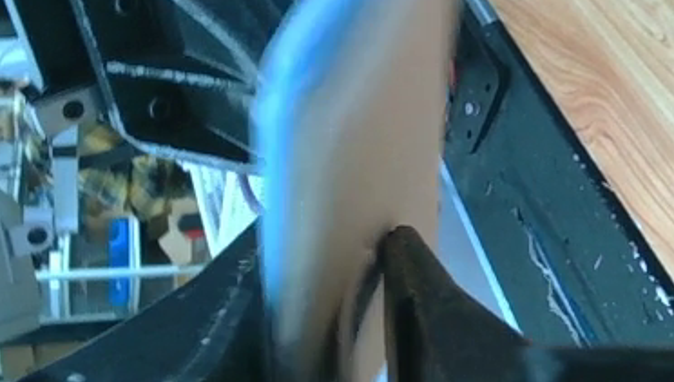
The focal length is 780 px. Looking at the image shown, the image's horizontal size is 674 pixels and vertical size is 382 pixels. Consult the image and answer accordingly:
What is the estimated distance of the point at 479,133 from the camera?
52.6 cm

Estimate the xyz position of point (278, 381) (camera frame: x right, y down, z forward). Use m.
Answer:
(-0.008, 0.026, 0.111)

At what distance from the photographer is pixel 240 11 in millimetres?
169

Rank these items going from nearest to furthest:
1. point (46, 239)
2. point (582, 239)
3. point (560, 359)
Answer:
point (560, 359) → point (582, 239) → point (46, 239)

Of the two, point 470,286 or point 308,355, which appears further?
point 470,286

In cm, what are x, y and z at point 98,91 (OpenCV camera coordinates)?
(-6.5, -2.8, 21.4)

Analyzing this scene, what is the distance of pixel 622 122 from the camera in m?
0.387

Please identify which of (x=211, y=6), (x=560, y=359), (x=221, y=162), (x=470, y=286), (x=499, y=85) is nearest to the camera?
(x=560, y=359)

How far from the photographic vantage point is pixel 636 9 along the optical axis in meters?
0.374

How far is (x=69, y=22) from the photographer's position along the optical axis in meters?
0.206

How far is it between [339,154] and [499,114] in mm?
417

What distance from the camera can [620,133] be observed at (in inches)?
15.35

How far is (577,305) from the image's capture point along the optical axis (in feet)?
1.414

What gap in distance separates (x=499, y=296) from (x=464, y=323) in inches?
17.05

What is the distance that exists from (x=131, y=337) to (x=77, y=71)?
0.451ft

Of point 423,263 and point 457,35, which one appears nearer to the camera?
point 423,263

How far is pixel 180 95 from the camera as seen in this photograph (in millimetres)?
207

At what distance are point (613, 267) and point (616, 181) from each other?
0.044 meters

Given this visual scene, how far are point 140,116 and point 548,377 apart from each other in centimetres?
18.3

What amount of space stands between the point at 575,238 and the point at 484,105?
0.125 metres

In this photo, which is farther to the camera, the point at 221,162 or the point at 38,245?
the point at 38,245

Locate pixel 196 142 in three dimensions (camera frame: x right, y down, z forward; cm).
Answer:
(-3.6, -1.3, 20.4)

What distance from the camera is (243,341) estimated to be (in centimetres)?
10.1
